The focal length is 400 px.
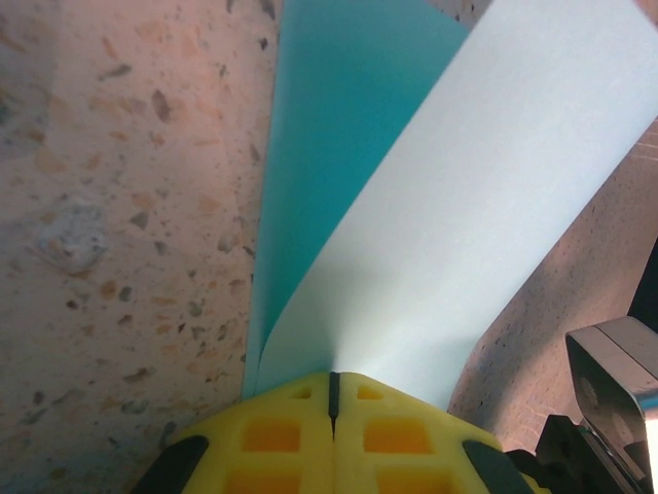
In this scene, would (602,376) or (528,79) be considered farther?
(602,376)

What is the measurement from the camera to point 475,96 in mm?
89

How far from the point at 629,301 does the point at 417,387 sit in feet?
1.721

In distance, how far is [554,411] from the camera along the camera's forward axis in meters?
0.351

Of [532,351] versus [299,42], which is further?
[532,351]

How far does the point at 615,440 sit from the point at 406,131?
0.500 feet

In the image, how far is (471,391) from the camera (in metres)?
0.171

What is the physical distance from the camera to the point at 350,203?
0.078 m

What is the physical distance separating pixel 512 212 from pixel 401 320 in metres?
0.050

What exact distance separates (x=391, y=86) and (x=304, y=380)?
6.1 centimetres

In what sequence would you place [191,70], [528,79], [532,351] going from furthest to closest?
1. [532,351]
2. [528,79]
3. [191,70]

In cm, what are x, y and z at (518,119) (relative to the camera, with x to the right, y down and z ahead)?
(4.8, -3.2, 10.1)

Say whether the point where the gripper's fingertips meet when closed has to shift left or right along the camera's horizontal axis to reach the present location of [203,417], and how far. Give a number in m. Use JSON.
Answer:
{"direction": "left", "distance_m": 0.024}

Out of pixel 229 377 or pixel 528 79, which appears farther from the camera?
pixel 528 79

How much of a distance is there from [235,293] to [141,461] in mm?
31

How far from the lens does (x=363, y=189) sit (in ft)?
0.261

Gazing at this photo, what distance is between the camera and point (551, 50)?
94 mm

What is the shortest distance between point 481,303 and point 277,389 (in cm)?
8.7

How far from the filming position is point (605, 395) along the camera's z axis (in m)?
0.142

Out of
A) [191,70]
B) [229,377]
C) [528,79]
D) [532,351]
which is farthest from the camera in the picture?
[532,351]

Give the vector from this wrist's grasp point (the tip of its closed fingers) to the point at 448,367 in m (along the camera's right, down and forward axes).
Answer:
(0.041, 0.008, 0.047)

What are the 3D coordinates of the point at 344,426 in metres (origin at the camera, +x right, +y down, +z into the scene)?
(0.003, 0.030, 0.066)

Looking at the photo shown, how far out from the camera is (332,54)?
0.216 ft

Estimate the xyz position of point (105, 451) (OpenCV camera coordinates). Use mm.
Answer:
(-34, 31, 59)

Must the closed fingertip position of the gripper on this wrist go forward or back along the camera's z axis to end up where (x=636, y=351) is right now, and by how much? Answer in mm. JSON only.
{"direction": "forward", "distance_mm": 37}

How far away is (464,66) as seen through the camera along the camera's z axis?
0.085m

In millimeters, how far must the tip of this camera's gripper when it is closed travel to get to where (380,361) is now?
18
